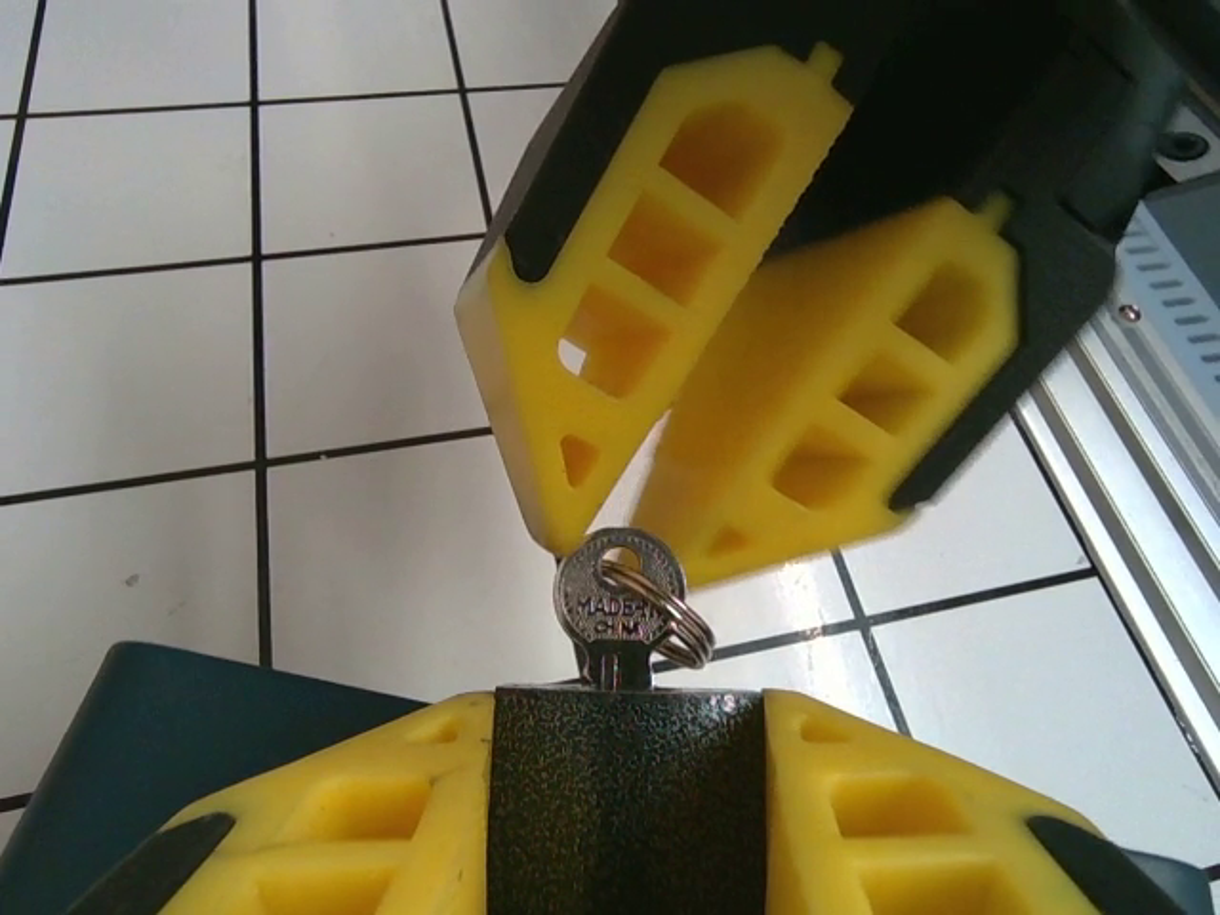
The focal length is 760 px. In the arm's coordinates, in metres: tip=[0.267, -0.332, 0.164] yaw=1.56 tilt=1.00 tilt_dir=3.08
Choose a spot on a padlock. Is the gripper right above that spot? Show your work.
Padlock: at (626, 809)
Going straight down, the gripper lands at: (617, 736)
Gap right in the picture ≈ -0.001 m
Gap up in the picture ≈ -0.010 m
Picture right, in the arm's axes = (cos(yaw), sin(yaw)) = (cos(1.56), sin(1.56)) = (0.011, 1.000)
Picture up, in the arm's axes = (-sin(yaw), cos(yaw)) = (-1.000, 0.011)
Move = gap right × picture right + gap up × picture up = -0.001 × (0.011, 1.000) + (-0.010) × (-1.000, 0.011) = (0.010, -0.001) m
Goal = tip + move = (0.267, -0.332) + (0.010, -0.001) = (0.277, -0.333) m
Length of the move = √(0.010² + (-0.001)²) = 0.010 m
Lined up (within 0.02 m)? 0.010 < 0.02, so yes
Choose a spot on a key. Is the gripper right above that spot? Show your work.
Key: at (620, 593)
Going straight down, the gripper lands at: (617, 736)
Gap right in the picture ≈ -0.001 m
Gap up in the picture ≈ 0.016 m
Picture right, in the arm's axes = (cos(yaw), sin(yaw)) = (cos(1.56), sin(1.56)) = (0.011, 1.000)
Picture up, in the arm's axes = (-sin(yaw), cos(yaw)) = (-1.000, 0.011)
Move = gap right × picture right + gap up × picture up = -0.001 × (0.011, 1.000) + 0.016 × (-1.000, 0.011) = (-0.016, -0.001) m
Goal = tip + move = (0.267, -0.332) + (-0.016, -0.001) = (0.251, -0.333) m
Length of the move = √((-0.016)² + (-0.001)²) = 0.016 m
Lined up (within 0.02 m)? 0.016 < 0.02, so yes
